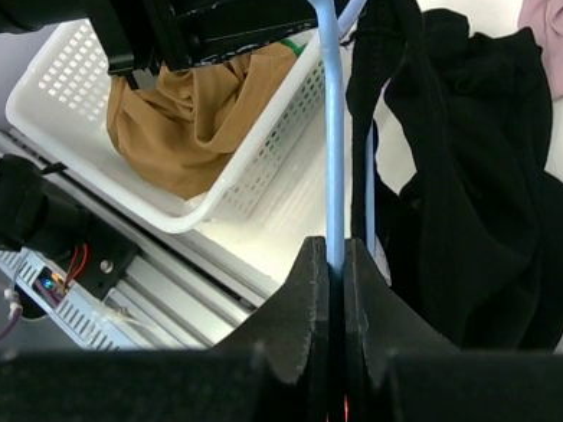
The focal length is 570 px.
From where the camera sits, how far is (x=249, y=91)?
0.51 meters

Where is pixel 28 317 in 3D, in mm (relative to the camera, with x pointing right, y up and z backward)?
(-286, -120, -681)

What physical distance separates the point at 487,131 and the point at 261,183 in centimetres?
22.3

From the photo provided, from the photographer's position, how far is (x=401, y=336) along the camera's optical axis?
82 mm

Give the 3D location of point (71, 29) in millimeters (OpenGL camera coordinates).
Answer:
(-246, 214, -679)

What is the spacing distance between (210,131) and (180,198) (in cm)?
8.0

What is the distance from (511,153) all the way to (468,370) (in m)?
0.46

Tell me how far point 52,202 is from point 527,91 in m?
0.50

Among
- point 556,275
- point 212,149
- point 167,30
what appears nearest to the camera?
point 167,30

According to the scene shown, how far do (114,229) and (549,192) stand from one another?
1.505ft

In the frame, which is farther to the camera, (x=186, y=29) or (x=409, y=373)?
(x=186, y=29)

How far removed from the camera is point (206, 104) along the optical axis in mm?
533

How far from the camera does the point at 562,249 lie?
1.403ft

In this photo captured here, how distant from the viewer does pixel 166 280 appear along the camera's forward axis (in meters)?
0.61

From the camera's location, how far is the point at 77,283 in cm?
65.7

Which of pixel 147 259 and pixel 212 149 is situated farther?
pixel 147 259

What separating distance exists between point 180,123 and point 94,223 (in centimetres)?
18.8

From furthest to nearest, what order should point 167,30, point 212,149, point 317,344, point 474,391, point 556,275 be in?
point 212,149 → point 556,275 → point 167,30 → point 317,344 → point 474,391

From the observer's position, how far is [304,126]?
0.57m

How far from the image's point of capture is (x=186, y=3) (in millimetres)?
217

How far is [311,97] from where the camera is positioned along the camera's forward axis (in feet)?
1.81

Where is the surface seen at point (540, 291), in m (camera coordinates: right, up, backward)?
(0.202, -0.063, -0.423)

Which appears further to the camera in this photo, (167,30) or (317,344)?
(167,30)
